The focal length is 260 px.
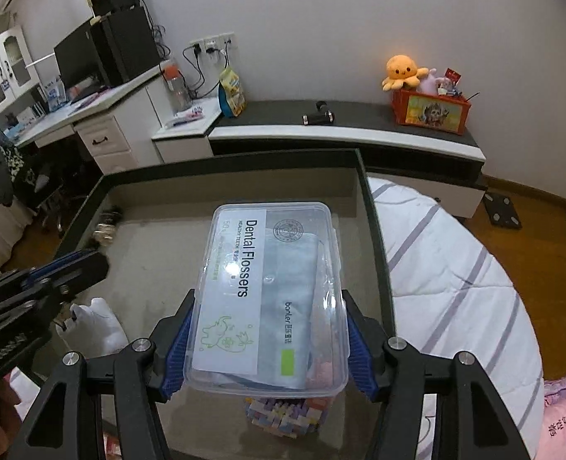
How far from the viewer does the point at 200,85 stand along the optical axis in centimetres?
115.8

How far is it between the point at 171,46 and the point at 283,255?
144.4 cm

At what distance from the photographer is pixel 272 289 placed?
9.7 centimetres

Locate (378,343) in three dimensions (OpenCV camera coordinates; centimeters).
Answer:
(3.3, 3.9, 7.8)

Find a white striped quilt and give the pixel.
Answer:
(447, 270)

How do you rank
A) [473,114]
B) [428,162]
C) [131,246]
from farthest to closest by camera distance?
1. [473,114]
2. [428,162]
3. [131,246]

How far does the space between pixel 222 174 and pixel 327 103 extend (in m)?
1.055

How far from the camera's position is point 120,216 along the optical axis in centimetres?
26.2

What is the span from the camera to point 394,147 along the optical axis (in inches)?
33.81

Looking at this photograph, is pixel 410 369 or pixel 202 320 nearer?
pixel 410 369

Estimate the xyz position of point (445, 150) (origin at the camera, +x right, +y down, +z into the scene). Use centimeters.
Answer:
(62.1, -30.0, 80.1)

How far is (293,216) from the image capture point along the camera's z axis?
12.0cm

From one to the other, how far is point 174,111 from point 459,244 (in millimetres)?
1365

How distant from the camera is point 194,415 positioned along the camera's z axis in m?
0.132

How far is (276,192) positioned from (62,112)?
162.7cm

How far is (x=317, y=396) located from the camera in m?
0.076

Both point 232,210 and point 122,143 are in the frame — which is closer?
point 232,210

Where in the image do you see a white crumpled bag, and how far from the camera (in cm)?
[102, 324], 15.2 cm

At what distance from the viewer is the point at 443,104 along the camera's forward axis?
2.618ft
